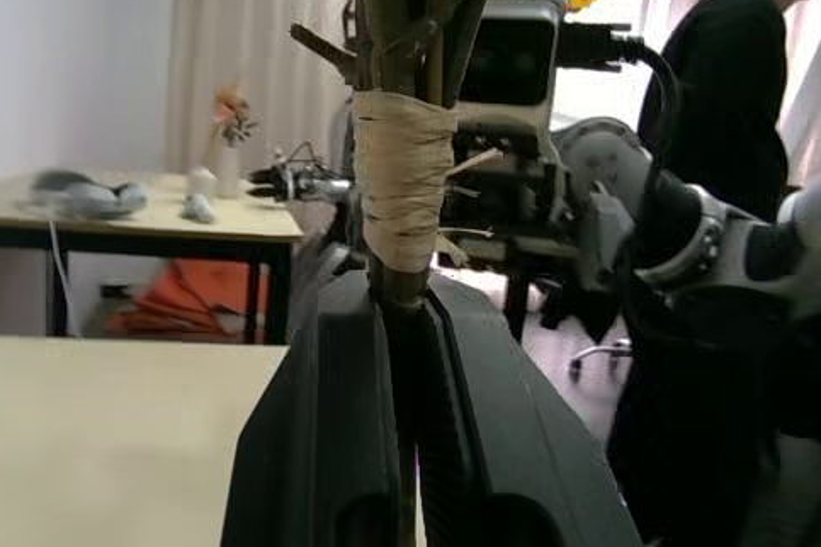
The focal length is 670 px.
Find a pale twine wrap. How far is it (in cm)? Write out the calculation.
Location: (403, 162)
Edges: (404, 95), (404, 272)
Span in the image = 272 - 95 = 177 px
Real span ≈ 2.1 cm
Depth = focal length * real span / span in the image = 670 * 2.1 / 177 = 7.9 cm
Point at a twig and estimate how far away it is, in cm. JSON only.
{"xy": [452, 87], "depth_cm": 7.9}
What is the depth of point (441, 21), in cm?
7.5
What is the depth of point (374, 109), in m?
0.08
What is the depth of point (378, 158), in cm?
8.0
